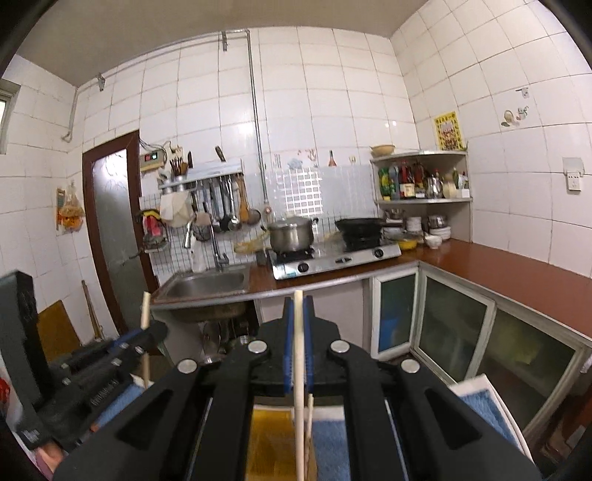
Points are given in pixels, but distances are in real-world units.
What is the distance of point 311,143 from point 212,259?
1.06 meters

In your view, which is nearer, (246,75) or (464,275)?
(464,275)

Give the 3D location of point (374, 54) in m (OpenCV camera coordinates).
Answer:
(0.696, -1.689, 1.427)

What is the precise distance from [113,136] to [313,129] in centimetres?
158.7

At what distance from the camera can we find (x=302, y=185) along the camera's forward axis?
1.53 m

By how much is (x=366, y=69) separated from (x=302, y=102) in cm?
72.0

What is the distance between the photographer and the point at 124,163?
128.7 centimetres

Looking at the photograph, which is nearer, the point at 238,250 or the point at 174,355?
the point at 174,355

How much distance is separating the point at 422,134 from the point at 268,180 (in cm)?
134.3

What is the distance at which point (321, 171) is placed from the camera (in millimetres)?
1539

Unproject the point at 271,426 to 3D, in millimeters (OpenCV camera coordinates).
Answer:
(-31, 231, 218)

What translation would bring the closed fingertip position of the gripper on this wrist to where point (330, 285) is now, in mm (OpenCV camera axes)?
(168, 174, 994)

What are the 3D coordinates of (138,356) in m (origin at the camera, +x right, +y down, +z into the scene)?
(-0.122, 0.088, 0.129)

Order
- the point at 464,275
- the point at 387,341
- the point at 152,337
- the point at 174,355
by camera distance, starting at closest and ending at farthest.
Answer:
the point at 152,337 < the point at 464,275 < the point at 174,355 < the point at 387,341

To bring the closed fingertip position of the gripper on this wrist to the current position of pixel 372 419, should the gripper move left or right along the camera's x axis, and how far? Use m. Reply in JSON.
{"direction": "right", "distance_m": 0.019}

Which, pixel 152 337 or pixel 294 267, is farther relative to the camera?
pixel 294 267

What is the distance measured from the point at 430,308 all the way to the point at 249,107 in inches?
67.77

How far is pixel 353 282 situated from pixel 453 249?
716mm

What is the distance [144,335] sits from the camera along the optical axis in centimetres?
14.6

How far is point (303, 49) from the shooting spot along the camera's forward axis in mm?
1334

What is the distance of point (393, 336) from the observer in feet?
4.01

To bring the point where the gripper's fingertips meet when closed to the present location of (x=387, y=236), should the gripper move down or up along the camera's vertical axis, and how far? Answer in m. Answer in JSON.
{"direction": "up", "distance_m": 0.081}

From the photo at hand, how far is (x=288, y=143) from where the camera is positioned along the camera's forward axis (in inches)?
57.70

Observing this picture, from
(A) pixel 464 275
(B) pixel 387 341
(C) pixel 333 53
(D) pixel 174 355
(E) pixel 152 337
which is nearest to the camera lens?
(E) pixel 152 337

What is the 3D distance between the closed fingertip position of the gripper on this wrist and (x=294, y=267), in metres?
0.97

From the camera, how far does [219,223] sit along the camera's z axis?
136.5 centimetres

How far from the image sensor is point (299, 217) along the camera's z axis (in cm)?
123.8
